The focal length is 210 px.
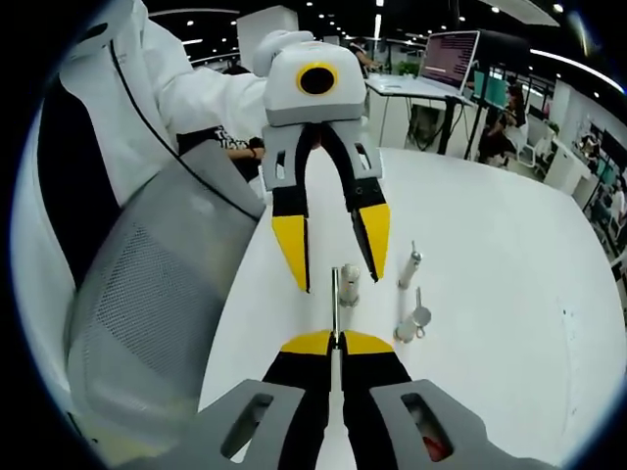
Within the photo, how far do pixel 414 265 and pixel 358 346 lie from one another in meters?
0.146

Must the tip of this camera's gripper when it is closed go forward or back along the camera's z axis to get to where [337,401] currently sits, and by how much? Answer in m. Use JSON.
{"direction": "forward", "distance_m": 0.041}

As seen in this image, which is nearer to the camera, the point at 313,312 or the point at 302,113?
the point at 302,113

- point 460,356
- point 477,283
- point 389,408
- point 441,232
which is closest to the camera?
point 389,408

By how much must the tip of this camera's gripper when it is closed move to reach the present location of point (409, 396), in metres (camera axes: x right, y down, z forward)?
(0.022, -0.011, -0.077)

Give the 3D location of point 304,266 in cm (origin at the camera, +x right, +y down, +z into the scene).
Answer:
(-1.3, 1.6, 12.0)

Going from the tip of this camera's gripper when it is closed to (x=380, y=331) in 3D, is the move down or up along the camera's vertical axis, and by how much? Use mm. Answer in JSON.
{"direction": "down", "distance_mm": 45}

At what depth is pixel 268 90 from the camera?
11.5cm

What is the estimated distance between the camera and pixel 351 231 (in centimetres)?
32.1

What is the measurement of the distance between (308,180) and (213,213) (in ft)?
0.683

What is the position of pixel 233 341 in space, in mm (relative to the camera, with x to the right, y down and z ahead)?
(-115, 125, 215)

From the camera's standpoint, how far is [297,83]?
108 mm

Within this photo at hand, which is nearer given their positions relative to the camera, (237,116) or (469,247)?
(237,116)

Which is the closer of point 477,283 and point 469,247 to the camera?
point 477,283

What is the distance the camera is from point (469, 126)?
1.340 meters

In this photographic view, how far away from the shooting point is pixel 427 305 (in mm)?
232

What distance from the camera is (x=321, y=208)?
36.1 cm

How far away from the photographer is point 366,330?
220 millimetres

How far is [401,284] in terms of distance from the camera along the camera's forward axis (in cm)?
24.8

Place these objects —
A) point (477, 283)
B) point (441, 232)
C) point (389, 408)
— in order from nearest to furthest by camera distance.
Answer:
point (389, 408) → point (477, 283) → point (441, 232)

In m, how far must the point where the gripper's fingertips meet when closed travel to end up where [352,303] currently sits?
0.114

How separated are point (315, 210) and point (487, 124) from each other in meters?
2.281

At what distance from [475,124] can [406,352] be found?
1.903 meters

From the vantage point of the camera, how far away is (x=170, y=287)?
0.712 ft

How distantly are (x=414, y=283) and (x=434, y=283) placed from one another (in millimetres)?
29

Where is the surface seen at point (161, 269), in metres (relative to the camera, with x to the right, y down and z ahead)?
(-0.220, 0.040, 0.209)

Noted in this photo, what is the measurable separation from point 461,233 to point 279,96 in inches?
13.28
